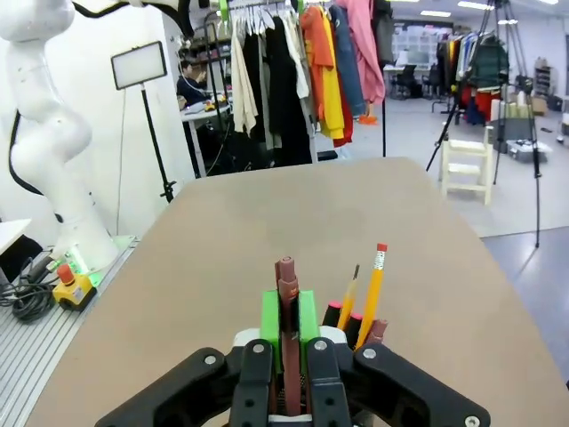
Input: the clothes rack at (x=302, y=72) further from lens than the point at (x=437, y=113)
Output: Nope.
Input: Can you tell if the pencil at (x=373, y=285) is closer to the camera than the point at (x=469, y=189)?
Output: Yep.
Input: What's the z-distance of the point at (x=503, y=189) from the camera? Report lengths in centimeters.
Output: 248.4
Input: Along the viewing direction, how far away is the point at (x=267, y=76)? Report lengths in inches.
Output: 65.3
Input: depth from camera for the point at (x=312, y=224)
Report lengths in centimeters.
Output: 55.4
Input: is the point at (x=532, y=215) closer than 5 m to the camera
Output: Yep.
